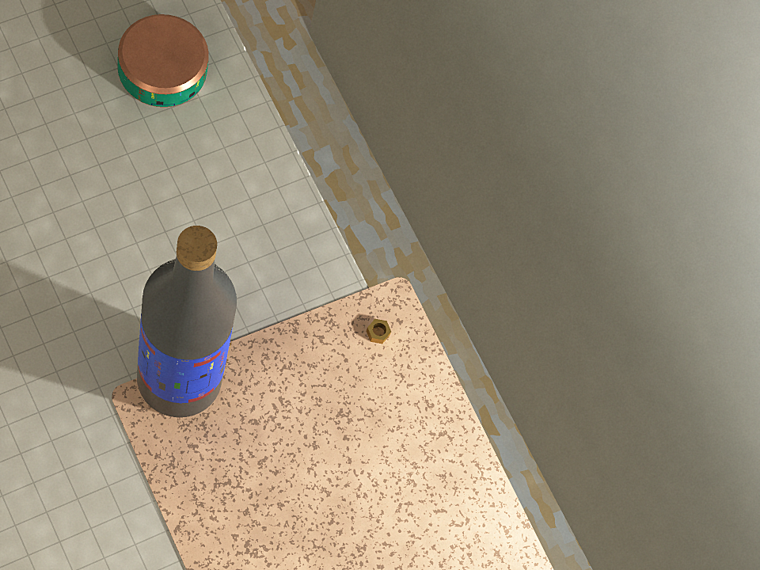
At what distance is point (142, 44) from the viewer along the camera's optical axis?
180.5 cm

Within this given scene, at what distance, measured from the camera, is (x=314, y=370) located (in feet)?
5.714

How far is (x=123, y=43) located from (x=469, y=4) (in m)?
0.577

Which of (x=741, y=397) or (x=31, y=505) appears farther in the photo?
(x=741, y=397)

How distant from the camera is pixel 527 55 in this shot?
2157 mm

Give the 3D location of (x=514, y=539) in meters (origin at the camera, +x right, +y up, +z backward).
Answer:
(0.120, -0.226, -1.708)

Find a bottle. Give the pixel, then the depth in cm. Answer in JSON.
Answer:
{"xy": [185, 328], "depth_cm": 152.4}

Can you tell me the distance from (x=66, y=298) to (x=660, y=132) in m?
0.619

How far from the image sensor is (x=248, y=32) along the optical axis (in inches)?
111.65

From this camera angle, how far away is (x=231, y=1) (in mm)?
2852

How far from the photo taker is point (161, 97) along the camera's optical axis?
5.906 ft

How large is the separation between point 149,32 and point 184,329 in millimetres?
400

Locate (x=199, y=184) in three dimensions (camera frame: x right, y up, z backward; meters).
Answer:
(-0.169, 0.094, -1.798)

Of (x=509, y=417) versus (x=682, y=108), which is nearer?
(x=682, y=108)

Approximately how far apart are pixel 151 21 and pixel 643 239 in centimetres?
58.9

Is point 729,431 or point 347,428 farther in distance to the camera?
point 729,431

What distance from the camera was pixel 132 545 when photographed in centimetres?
165.9

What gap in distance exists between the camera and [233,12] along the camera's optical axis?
284.5cm
